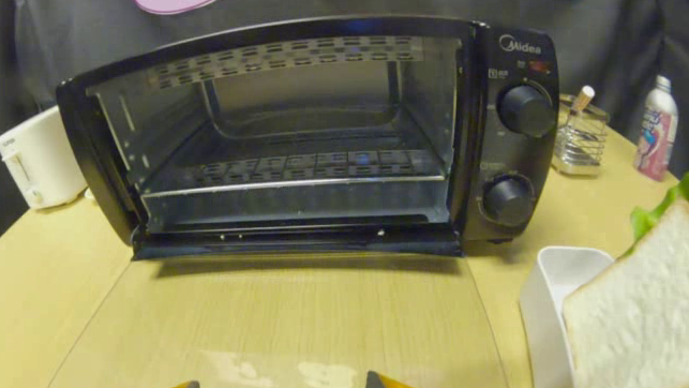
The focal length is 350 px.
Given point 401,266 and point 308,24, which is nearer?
point 308,24

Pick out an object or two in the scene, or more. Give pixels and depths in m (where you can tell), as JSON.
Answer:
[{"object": "small clear container", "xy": [580, 139]}, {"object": "white appliance", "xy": [42, 158], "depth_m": 0.361}, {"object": "pale wooden table", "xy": [24, 327], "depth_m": 0.205}, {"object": "bottle", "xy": [656, 129]}, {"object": "black toaster oven", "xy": [310, 137]}, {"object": "white dish", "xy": [553, 306], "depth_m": 0.159}]

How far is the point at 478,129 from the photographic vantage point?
0.209 metres

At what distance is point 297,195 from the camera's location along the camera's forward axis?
0.871 feet

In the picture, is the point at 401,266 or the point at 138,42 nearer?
the point at 401,266

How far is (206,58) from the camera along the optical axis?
188 millimetres

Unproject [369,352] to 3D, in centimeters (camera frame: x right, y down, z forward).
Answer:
(1.8, 11.0, 19.6)

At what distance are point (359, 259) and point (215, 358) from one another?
14.1cm

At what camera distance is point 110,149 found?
0.217 m

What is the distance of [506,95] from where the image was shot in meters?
0.192

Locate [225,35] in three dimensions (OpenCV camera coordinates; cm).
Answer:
(-6.4, -11.1, 18.0)

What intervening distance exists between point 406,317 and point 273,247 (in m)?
0.112

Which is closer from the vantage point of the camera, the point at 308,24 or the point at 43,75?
the point at 308,24

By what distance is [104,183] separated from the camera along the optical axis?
8.65 inches

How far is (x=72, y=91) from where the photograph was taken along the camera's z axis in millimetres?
179

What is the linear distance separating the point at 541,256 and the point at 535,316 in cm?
4.6

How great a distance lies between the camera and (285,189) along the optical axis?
262 millimetres

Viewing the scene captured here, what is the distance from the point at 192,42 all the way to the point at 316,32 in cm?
7.3
